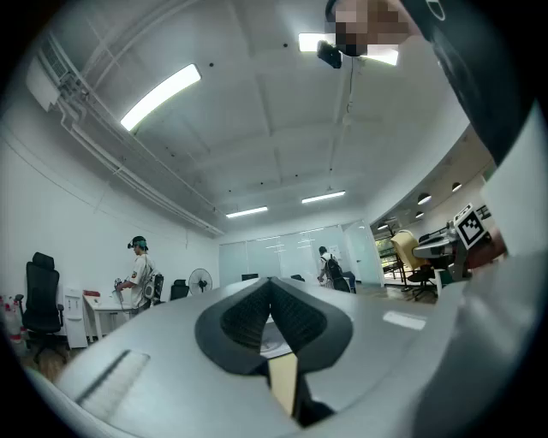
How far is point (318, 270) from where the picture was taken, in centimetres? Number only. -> 398.4
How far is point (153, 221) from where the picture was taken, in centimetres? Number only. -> 247.7
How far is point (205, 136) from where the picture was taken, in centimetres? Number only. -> 234.3
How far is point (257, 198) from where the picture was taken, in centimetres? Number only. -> 466.5
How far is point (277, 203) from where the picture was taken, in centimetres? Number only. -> 511.4
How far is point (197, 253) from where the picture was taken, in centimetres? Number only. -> 378.3
